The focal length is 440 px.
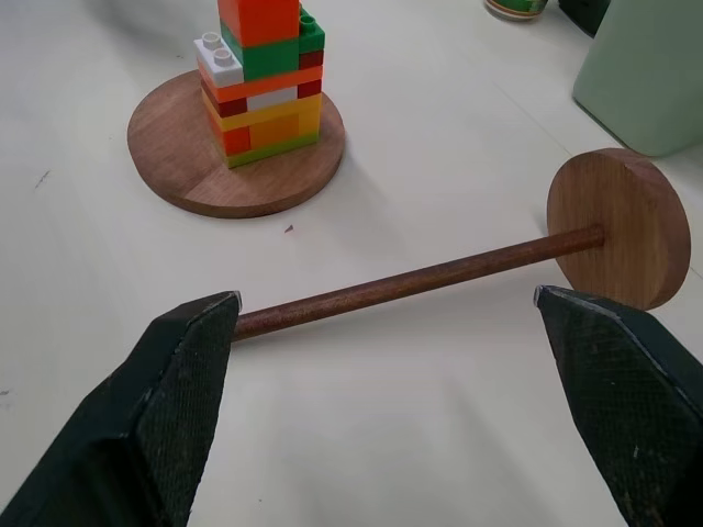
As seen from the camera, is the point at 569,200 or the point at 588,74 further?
the point at 588,74

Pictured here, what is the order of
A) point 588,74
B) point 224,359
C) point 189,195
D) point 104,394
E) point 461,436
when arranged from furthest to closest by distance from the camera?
point 588,74 → point 189,195 → point 461,436 → point 224,359 → point 104,394

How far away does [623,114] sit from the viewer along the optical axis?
1.128 ft

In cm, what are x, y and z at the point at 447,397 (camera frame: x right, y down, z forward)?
(5.0, 6.6, 21.4)

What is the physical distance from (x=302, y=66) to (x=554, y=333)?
7.97 inches

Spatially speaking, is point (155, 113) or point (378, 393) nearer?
point (378, 393)

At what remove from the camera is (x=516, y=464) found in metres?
0.199

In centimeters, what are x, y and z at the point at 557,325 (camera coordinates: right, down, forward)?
(4.6, 1.3, 9.4)

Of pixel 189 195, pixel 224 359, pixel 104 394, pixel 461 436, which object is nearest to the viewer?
pixel 104 394

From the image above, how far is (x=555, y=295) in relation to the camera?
95 millimetres

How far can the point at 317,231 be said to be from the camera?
0.265 m

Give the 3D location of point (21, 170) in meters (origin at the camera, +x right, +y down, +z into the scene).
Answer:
(-0.198, -0.058, 0.262)

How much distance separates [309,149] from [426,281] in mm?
131

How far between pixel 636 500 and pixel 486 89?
14.37 inches

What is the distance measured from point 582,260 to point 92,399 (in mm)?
257

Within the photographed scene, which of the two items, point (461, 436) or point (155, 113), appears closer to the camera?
point (461, 436)

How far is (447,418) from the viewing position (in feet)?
0.687

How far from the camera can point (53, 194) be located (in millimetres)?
255

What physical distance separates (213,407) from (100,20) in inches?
15.63

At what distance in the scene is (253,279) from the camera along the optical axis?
240mm

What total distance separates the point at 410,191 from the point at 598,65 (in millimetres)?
204

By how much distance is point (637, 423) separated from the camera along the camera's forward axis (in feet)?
0.220

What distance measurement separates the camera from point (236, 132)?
0.820 ft
